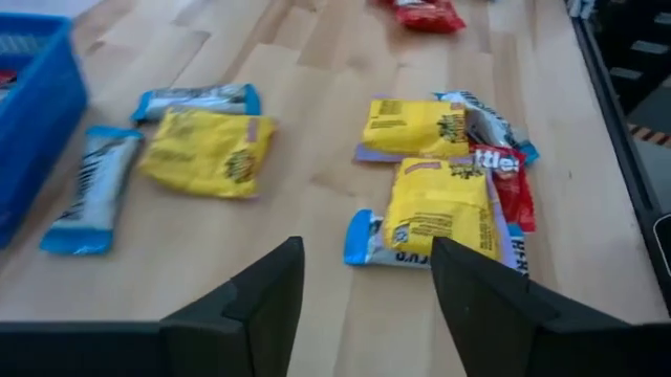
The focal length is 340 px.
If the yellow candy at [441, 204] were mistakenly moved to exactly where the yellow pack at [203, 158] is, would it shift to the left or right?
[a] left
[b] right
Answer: a
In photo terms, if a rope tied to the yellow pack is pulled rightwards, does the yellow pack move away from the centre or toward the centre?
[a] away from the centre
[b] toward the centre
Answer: b
